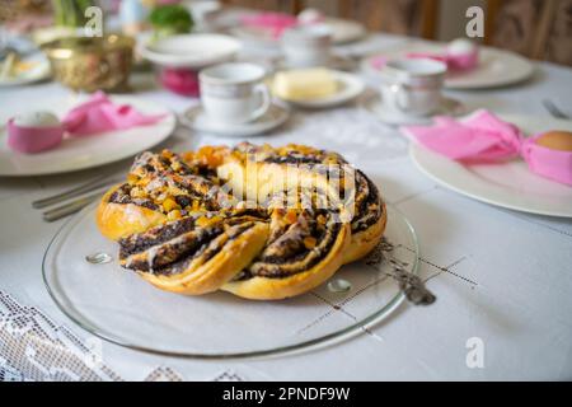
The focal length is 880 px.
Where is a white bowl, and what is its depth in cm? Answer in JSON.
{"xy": [191, 50], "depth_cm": 122.5}
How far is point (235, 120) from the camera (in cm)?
106.2
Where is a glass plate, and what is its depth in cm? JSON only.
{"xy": [220, 310], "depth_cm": 73.4}
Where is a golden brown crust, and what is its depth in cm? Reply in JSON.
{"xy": [244, 242], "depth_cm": 72.1}
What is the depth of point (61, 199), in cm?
90.5
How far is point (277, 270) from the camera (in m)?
0.72
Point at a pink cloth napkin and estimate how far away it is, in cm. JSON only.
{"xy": [469, 137], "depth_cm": 95.8}
